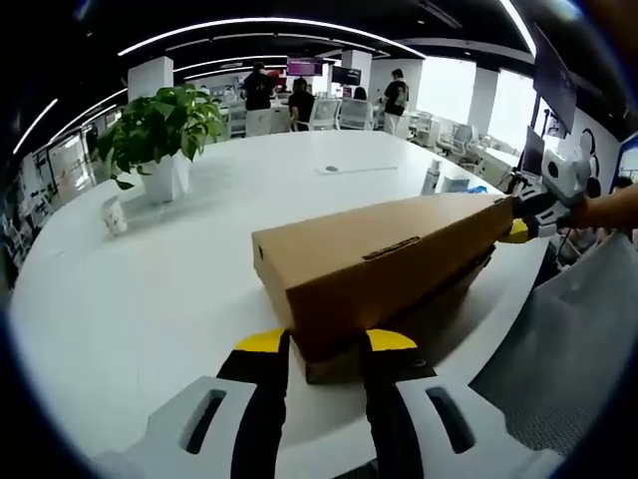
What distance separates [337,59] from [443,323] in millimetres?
7851

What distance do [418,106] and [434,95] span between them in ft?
1.890

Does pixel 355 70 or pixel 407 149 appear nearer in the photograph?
pixel 407 149

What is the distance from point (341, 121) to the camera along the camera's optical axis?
9.388 feet

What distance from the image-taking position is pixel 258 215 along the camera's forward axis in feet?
1.341

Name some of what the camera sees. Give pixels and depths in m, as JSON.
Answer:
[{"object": "shoe box", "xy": [384, 264], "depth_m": 0.102}]

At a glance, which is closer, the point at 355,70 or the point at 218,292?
the point at 218,292

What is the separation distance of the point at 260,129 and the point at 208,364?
302.9 cm

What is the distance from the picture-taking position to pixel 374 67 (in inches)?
198.59

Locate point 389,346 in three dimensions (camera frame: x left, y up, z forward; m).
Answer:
(-0.030, -0.051, 0.087)

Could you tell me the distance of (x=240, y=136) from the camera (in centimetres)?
261.2

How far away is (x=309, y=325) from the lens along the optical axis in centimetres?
9.1

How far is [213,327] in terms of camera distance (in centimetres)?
21.8

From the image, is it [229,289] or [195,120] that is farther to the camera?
[195,120]

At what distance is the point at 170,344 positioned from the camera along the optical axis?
0.186m

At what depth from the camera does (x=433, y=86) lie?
3.856 meters

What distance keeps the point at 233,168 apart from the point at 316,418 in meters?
0.670

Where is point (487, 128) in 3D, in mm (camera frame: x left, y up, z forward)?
(-3628, 2446, 3206)
